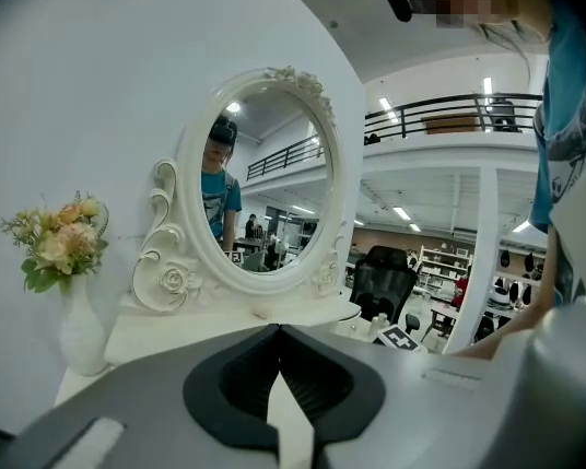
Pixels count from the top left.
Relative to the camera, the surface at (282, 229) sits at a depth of 0.512m.
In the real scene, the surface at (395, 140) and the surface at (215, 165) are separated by 2.900m, point to point.
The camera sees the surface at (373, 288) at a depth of 1.286m.
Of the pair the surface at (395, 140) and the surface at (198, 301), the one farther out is the surface at (395, 140).
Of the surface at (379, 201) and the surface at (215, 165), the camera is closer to the surface at (215, 165).
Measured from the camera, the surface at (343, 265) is 0.722m away.
